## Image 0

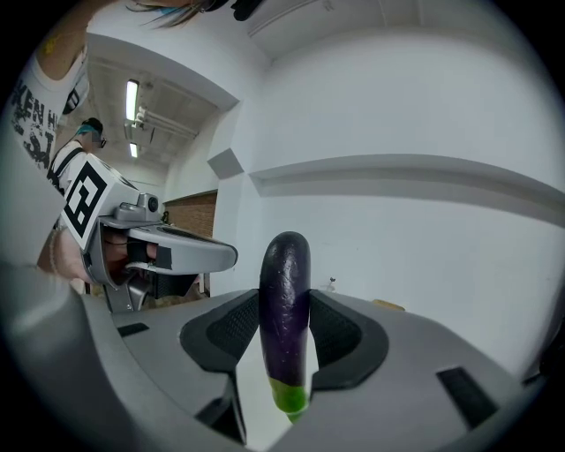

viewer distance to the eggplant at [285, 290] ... 9.8 cm
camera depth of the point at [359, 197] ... 68.6 cm
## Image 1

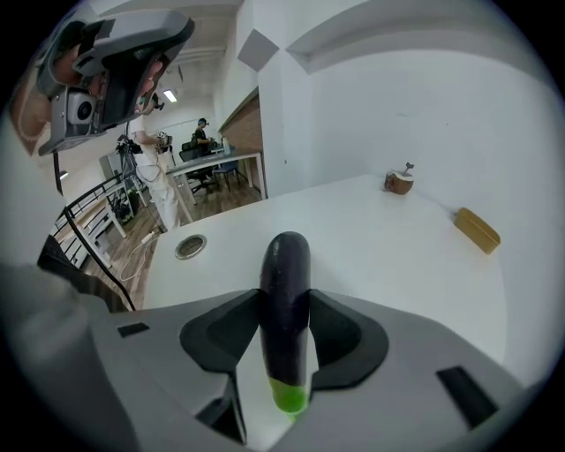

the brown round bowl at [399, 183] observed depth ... 36.1 cm
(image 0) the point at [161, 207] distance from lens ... 441.4 cm
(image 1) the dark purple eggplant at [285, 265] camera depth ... 10.6 cm
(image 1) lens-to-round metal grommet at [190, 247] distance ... 22.8 cm
